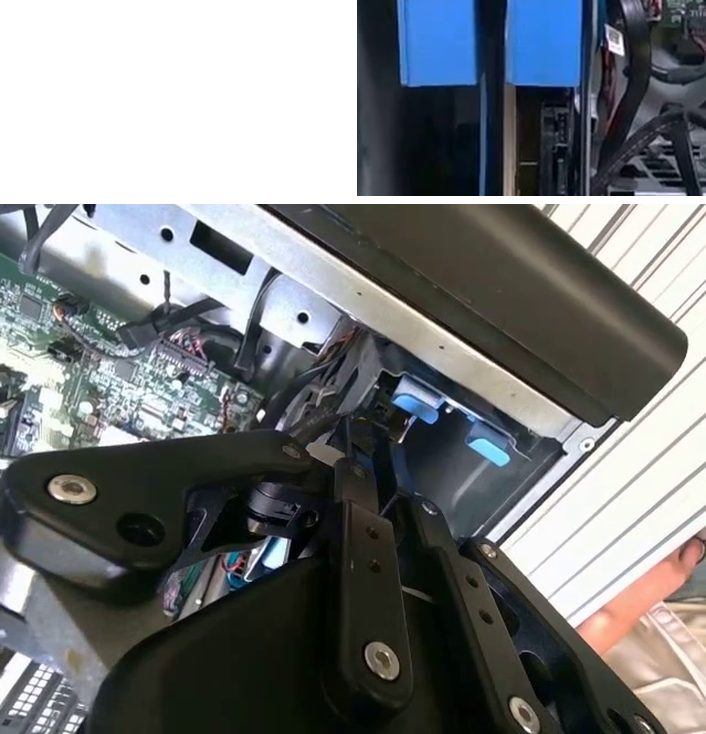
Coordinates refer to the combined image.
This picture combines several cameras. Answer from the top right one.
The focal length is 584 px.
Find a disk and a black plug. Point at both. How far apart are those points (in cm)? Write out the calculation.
Disk: pixel (544, 39), depth ~ 16.0 cm
Black plug: pixel (560, 156), depth ~ 16.8 cm
Gap in the image plane ~ 3.4 cm
Depth gap = 16.8 - 16.0 = 0.8 cm
Total distance = sqrt(gap in the image plane**2 + depth gap**2) = sqrt(3.4**2 + 0.8**2) = 3.5 cm
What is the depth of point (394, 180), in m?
0.224
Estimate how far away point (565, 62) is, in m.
0.161
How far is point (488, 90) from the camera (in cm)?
18.4
